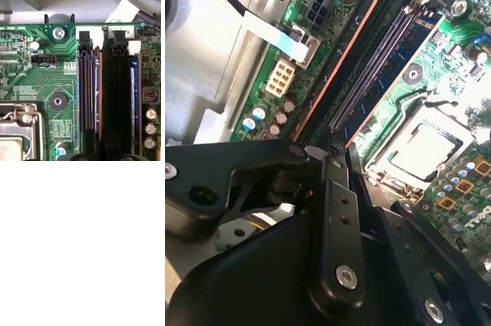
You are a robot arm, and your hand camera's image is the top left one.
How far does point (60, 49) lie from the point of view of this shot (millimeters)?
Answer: 185 millimeters.
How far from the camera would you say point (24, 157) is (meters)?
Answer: 0.190 meters.
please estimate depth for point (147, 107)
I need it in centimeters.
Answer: 18.4 centimeters.
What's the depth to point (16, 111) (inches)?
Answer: 7.4 inches.
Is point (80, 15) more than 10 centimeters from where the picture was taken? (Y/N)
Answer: Y.
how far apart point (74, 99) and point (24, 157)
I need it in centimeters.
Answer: 4.8 centimeters.
